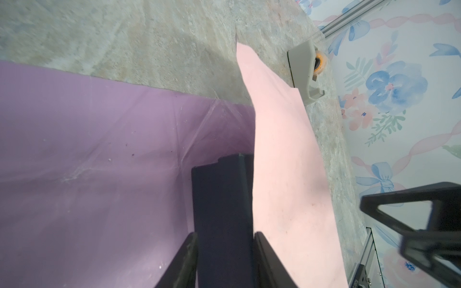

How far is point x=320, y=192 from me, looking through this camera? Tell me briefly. It's 17.0 centimetres away.
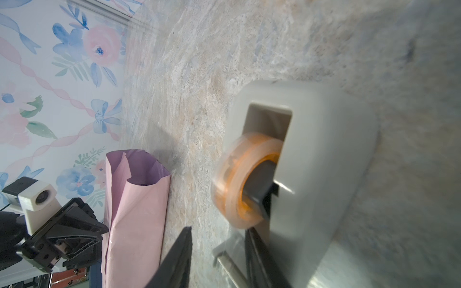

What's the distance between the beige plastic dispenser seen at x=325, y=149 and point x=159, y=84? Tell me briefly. Estimated: 33.2 centimetres.
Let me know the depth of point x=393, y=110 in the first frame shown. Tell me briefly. I'd estimate 54.2 centimetres.
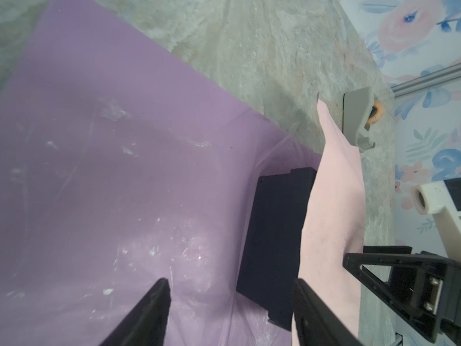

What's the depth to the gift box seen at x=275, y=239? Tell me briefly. The camera is 19.1 centimetres from the gift box seen at x=275, y=239.
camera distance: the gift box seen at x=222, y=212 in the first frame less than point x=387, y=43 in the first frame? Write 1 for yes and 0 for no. 1
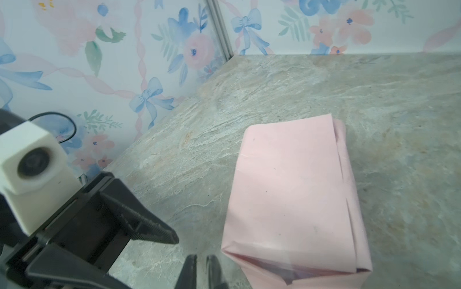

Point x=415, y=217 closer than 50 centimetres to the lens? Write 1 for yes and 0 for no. 1
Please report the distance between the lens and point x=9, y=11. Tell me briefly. That's 39.9 centimetres.
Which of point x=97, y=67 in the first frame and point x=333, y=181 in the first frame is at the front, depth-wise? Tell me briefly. The nearer one is point x=97, y=67 in the first frame.
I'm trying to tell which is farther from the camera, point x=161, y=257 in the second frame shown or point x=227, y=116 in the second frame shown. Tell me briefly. Point x=161, y=257 in the second frame shown.
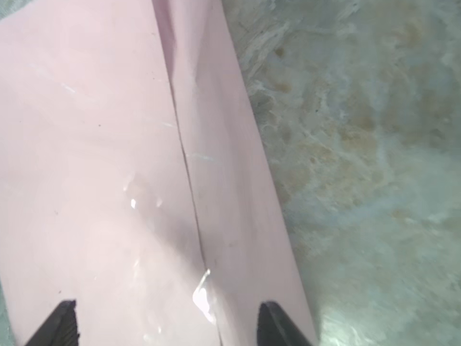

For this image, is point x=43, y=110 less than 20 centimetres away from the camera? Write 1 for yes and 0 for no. 1
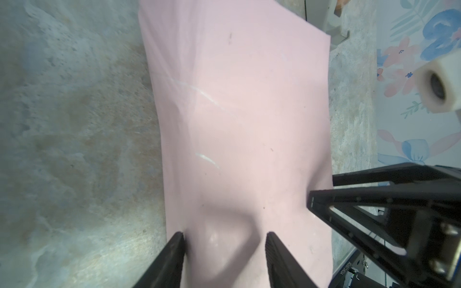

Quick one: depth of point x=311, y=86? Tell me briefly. It's about 12.0 centimetres away.
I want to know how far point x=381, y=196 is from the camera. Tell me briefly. 10.2 centimetres or so.
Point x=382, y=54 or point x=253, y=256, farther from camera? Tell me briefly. Point x=382, y=54 sits farther back.
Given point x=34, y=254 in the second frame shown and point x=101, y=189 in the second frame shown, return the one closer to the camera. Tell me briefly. It looks like point x=34, y=254 in the second frame shown is nearer.
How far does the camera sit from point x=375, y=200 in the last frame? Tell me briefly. Somewhere near 10.4 centimetres.
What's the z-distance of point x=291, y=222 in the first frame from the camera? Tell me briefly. Estimated at 12.7 centimetres.
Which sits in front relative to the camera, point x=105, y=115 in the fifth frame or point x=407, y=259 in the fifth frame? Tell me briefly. point x=105, y=115 in the fifth frame
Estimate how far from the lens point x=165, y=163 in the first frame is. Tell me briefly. 14.7 centimetres or so.
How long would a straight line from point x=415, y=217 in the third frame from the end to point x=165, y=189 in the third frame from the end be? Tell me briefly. Just about 40.0 centimetres.
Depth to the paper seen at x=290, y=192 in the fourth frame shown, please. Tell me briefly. The depth is 23.9 centimetres.
